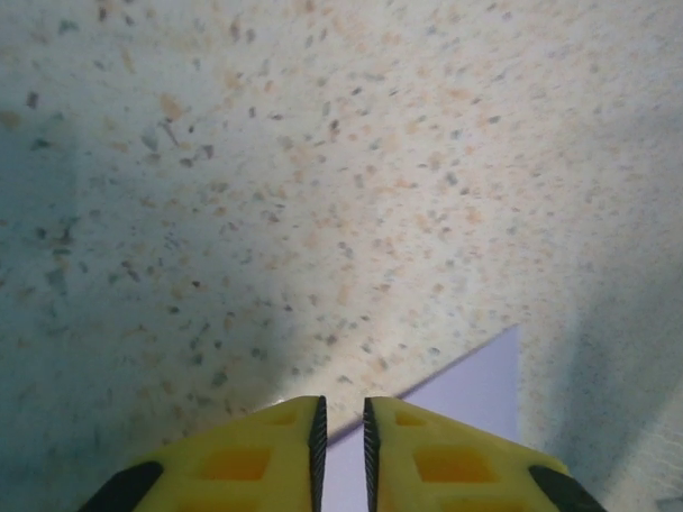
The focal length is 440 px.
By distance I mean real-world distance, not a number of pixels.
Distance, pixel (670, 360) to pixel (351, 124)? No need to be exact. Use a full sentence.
A straight line from pixel (670, 360) to pixel (351, 124) would be 34cm long.
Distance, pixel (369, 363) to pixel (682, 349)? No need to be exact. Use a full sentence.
A straight line from pixel (369, 363) to pixel (682, 349) would be 34cm long.
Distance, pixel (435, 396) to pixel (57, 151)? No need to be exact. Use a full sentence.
A straight line from pixel (435, 396) to pixel (57, 151) would be 12cm long.
